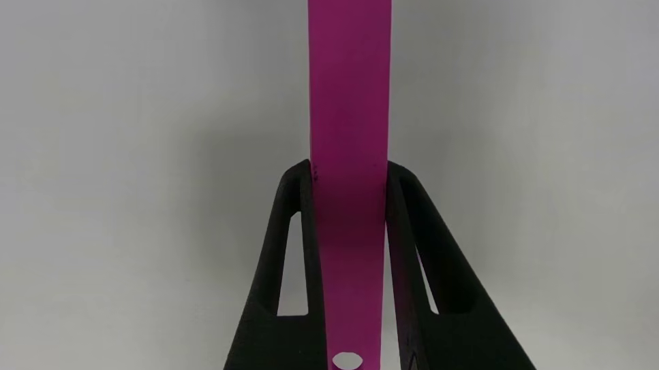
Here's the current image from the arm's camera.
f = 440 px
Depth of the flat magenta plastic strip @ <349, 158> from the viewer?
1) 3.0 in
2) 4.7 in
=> 2)
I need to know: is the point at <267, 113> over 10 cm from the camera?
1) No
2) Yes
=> 2)
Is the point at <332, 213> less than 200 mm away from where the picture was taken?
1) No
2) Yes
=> 2)
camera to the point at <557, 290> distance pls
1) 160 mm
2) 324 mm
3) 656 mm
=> 1)
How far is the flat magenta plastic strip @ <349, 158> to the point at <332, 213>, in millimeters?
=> 17 mm
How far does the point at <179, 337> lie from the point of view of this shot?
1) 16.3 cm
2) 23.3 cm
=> 1)
